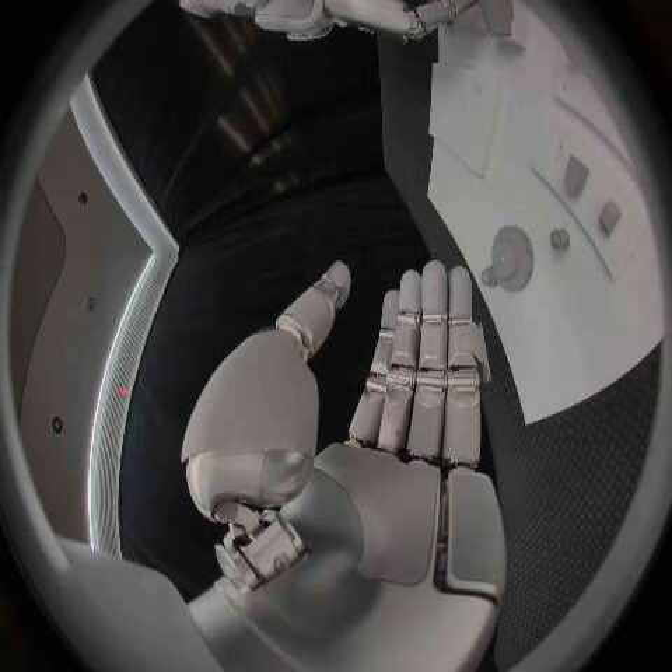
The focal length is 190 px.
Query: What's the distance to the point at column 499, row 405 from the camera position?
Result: 8.3 inches, roughly.
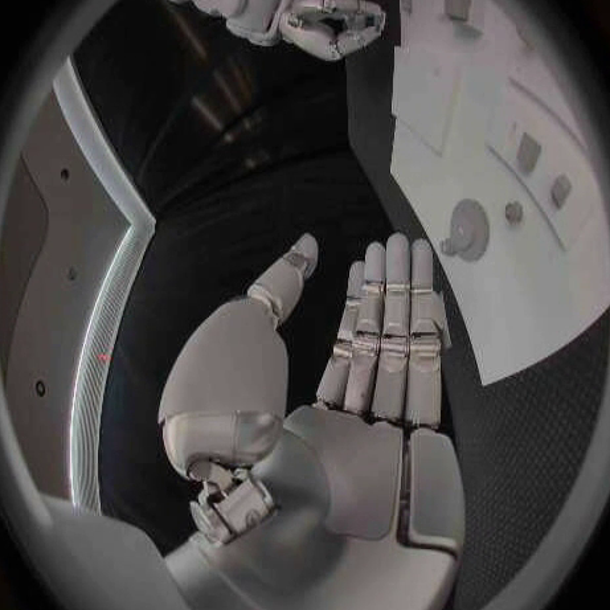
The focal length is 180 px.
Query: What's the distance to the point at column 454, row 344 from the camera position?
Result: 8.4 inches, roughly.
